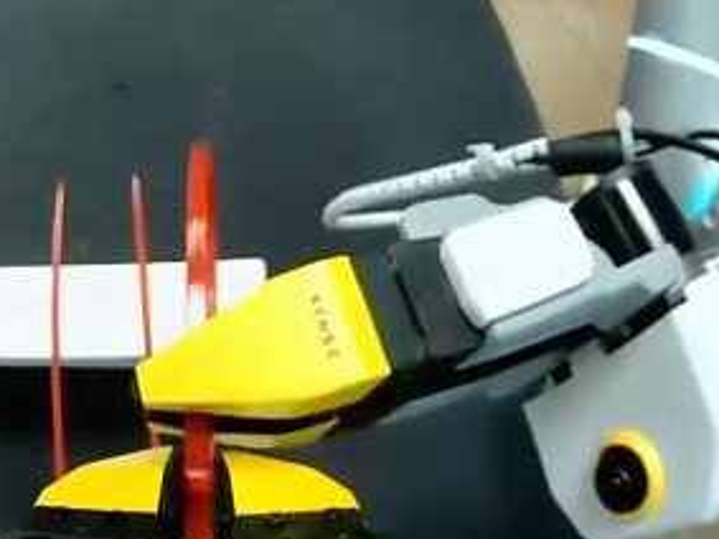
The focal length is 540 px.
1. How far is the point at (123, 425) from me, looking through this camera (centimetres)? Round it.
40 centimetres
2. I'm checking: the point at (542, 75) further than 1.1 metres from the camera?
yes
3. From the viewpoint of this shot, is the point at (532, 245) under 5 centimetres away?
no
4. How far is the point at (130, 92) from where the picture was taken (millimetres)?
466 millimetres
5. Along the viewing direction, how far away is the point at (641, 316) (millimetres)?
135 millimetres
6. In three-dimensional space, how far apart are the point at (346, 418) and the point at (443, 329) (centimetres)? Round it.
4 centimetres
